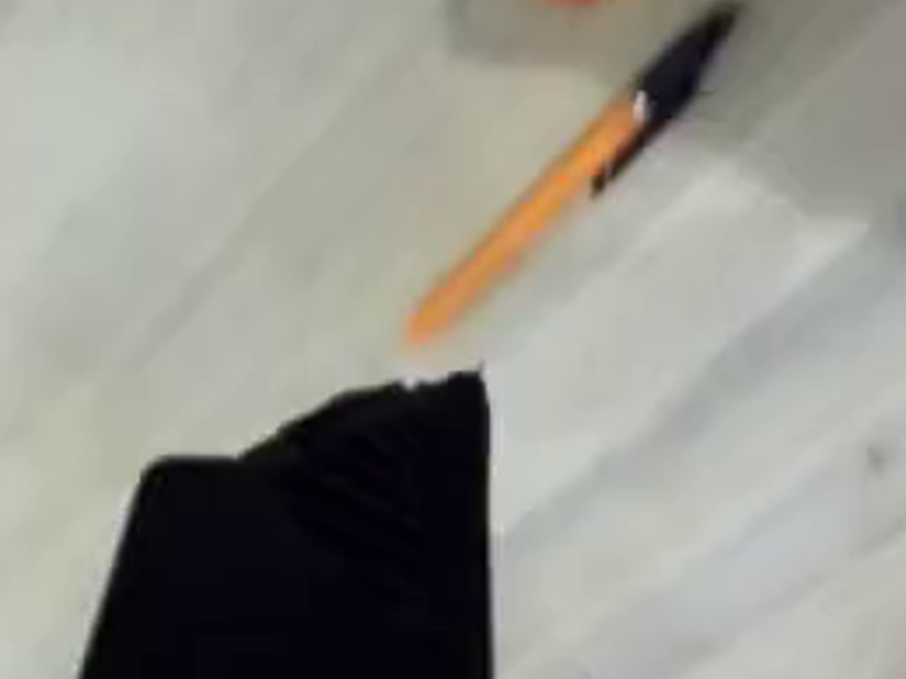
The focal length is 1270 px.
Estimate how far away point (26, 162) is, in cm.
40.1
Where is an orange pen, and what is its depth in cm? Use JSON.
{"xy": [669, 78], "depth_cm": 34.6}
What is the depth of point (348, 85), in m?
0.369
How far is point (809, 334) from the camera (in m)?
0.386
